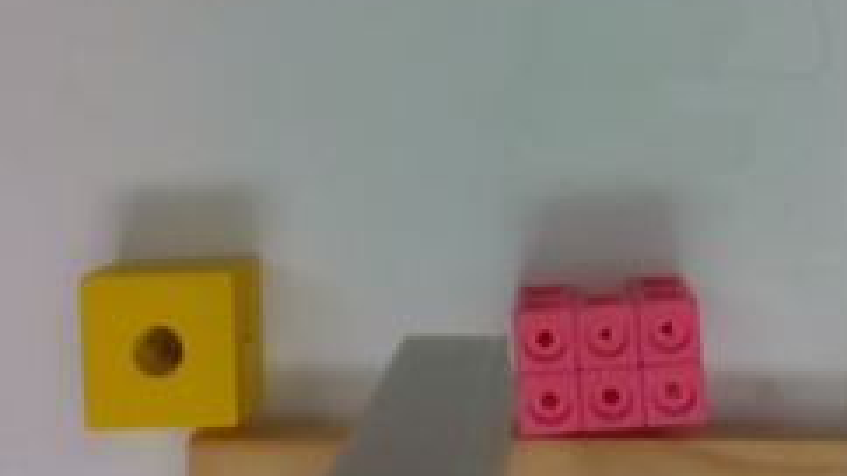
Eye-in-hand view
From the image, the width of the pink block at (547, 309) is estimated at 0.7 inches.
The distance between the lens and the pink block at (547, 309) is 13.4 inches.
